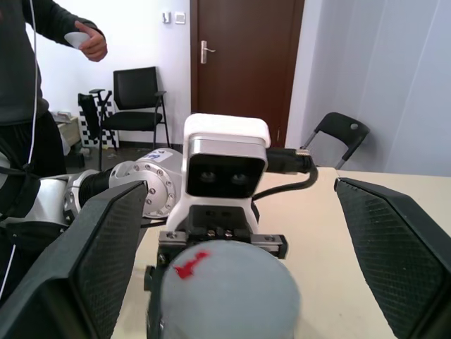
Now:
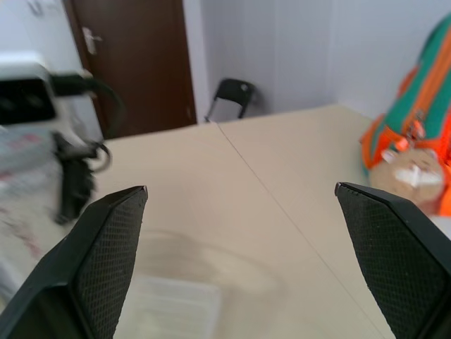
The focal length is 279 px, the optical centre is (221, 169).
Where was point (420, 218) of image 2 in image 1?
on the gripper
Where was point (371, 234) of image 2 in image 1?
on the gripper
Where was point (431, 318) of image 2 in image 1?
on the gripper
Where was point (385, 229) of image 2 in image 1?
on the gripper
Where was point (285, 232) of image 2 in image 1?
out of view
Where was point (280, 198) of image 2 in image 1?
hidden
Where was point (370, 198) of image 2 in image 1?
on the gripper
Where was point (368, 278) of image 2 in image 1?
on the gripper
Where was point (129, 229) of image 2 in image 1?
on the gripper
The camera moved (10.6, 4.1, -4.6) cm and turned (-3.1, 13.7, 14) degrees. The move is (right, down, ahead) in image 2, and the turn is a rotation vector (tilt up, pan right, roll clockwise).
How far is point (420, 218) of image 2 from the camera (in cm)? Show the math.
In image 1: it moves with the camera, so can't triangulate
Depth by eye: about 6.8 cm
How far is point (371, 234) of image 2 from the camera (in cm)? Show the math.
In image 1: it moves with the camera, so can't triangulate
Depth by eye: about 8.0 cm
